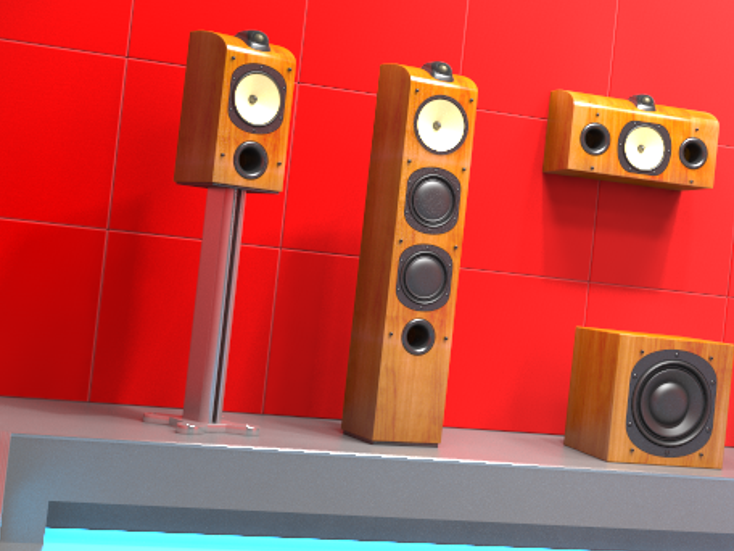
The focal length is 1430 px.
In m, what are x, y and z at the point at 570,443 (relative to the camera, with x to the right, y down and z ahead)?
(0.60, 0.50, 4.21)

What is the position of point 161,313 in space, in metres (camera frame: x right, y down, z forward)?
(-0.59, 0.11, 4.27)

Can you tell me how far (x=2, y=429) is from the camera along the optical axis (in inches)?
137

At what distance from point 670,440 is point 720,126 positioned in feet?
3.97

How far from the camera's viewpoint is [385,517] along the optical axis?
3821mm

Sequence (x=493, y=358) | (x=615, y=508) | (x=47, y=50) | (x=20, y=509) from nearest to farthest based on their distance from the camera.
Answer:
(x=20, y=509), (x=615, y=508), (x=47, y=50), (x=493, y=358)

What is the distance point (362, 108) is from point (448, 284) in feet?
2.48

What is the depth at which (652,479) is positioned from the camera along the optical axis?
12.4ft

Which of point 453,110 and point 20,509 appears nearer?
point 20,509

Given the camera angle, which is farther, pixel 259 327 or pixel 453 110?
pixel 259 327

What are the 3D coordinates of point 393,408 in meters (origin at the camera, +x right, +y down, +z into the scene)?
(0.07, 0.36, 3.85)

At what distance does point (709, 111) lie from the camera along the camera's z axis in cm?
463

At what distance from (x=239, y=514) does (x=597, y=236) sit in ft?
5.05

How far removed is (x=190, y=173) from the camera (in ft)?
12.5

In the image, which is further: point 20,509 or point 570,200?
point 570,200

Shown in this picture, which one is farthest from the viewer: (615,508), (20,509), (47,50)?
(47,50)

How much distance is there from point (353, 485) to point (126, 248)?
3.61 feet

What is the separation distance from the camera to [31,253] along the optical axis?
418 centimetres

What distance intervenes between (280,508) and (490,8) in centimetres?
178

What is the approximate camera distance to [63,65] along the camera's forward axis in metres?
4.19

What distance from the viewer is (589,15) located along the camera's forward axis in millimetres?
4536

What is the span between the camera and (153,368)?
427cm

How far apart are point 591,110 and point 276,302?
1.12 metres
